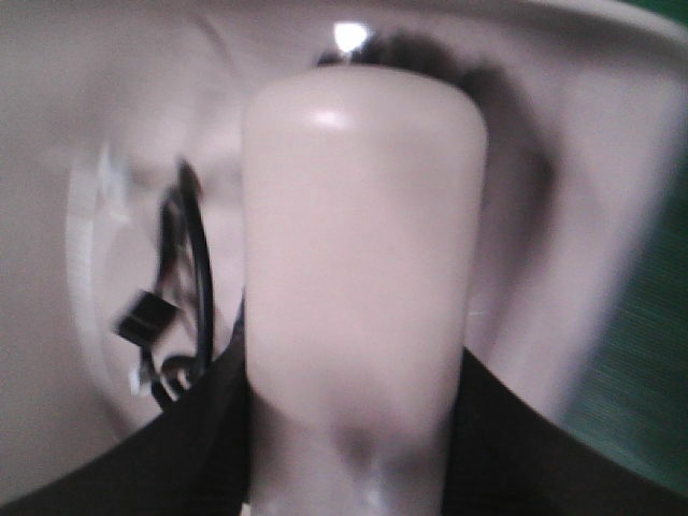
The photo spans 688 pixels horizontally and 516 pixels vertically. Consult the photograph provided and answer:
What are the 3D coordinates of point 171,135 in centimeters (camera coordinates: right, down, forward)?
(-5.4, -3.3, 16.7)

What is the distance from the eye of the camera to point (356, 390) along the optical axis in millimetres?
92

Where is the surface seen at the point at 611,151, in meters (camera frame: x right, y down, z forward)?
(0.061, -0.021, 0.124)

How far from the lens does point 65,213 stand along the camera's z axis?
0.641 feet

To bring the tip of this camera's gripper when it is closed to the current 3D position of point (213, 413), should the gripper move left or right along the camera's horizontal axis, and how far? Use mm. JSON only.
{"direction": "left", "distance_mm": 22}

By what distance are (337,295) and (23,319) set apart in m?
0.18

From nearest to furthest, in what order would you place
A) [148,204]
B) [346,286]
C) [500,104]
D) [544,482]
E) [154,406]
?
[544,482]
[346,286]
[500,104]
[148,204]
[154,406]

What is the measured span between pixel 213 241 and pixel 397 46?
3.35 inches

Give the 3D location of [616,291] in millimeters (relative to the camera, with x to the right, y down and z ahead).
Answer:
(69, 13, 136)

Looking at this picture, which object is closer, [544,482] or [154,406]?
[544,482]

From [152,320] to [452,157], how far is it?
17.5cm

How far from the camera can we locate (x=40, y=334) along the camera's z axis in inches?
8.54

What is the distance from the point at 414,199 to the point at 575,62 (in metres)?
0.06

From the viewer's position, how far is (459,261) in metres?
0.10

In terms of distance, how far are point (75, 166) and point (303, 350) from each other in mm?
132

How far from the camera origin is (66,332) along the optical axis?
0.720ft

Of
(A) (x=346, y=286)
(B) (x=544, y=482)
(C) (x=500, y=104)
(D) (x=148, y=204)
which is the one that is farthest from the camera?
(D) (x=148, y=204)

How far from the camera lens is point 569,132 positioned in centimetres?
12.6

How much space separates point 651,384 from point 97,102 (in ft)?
0.59

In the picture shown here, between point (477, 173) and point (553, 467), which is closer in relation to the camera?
point (553, 467)

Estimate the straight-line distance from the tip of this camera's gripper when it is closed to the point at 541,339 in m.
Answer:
0.06

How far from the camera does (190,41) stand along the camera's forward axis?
152mm

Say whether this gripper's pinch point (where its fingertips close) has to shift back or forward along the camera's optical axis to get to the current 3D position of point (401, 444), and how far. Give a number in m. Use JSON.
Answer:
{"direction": "back", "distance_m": 0.025}

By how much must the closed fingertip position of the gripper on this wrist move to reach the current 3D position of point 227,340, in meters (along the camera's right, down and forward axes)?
(-0.041, 0.004, 0.066)

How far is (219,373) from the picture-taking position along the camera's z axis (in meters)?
0.10

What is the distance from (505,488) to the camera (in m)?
0.08

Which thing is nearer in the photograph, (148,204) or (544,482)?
(544,482)
